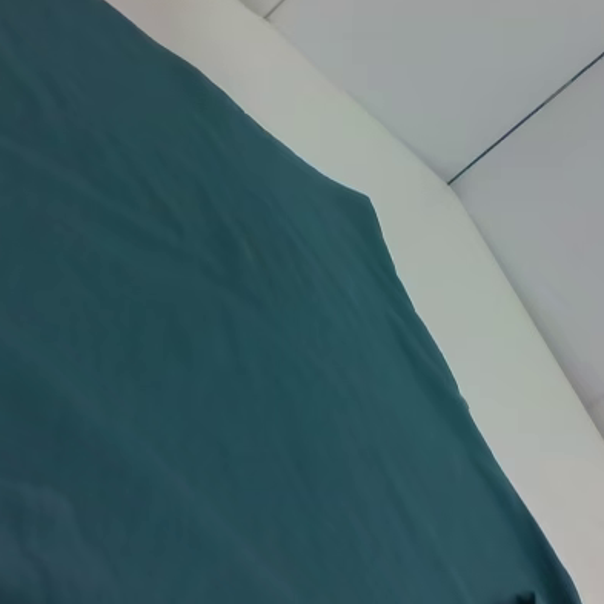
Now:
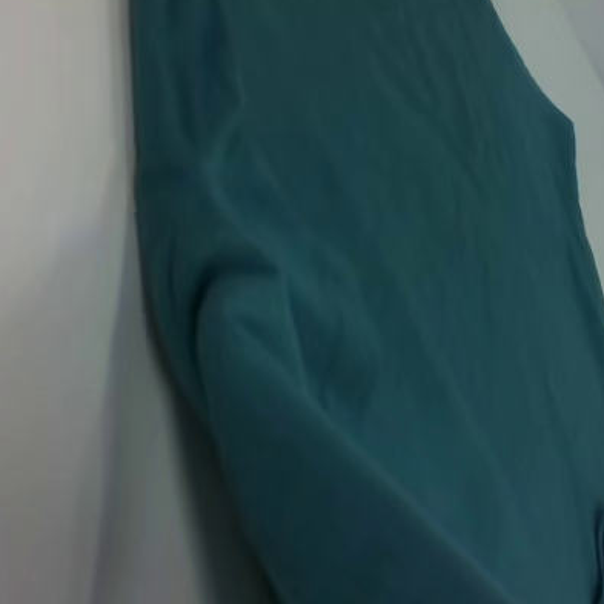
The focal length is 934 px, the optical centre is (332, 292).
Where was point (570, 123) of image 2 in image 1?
[365, 197]
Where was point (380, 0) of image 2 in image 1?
[80, 151]
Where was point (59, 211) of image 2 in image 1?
out of view
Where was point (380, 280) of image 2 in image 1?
[125, 483]
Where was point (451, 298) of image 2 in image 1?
[242, 456]
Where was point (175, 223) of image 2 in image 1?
out of view
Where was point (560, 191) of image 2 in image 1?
[370, 270]
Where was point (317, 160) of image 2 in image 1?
out of view
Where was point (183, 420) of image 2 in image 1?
out of view
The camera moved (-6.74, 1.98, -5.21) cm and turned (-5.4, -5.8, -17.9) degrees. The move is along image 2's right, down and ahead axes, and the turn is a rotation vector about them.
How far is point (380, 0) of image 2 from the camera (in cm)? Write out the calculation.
Match in image 1: (80, 151)
Lens distortion: small
Without the rotation = (80, 151) rotated by (5.4, 5.8, 17.9) degrees = (242, 8)
Parallax in x = 242 - 380 = -138 px
Pixels from centre = 242 - 332 = -90 px
Depth = (focal length · move right - pixels from centre · move ahead) / parallax = (934 · (-6.74) - (-90) · (-5.21)) / (-138) = (-6295.16 - 468.9) / (-138) = -6764.06 / (-138) = 49.0 cm
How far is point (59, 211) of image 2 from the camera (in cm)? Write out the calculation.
Match in image 1: out of view, so can't triangulate
Estimated depth ≈ 22.7 cm
